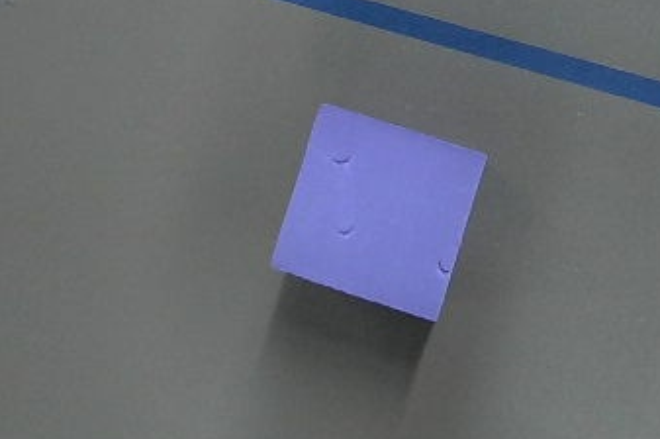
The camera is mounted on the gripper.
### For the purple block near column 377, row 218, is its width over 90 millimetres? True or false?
False.

